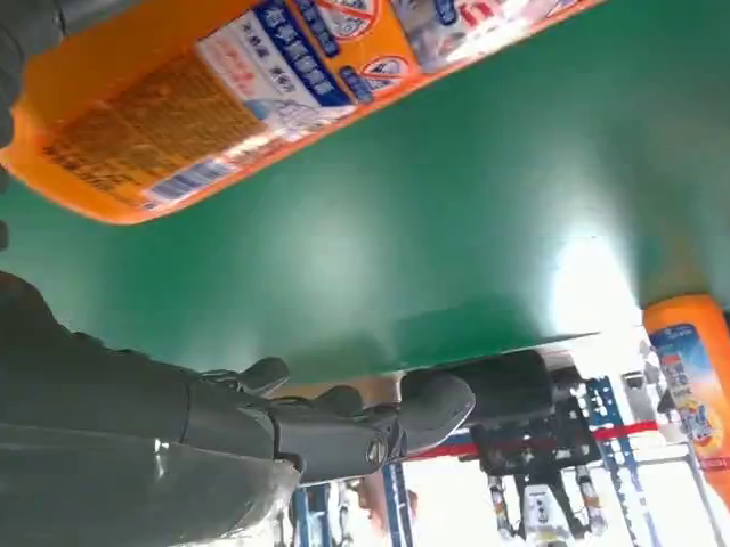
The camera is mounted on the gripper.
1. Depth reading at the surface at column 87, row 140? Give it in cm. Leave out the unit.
15.4
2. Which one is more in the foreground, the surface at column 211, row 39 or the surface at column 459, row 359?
surface at column 211, row 39
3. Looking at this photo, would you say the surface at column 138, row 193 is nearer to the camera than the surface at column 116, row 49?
no
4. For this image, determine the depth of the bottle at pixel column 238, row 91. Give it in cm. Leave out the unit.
14.9
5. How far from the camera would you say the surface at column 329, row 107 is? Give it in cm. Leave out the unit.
15.7
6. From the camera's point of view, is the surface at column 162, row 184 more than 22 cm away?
no
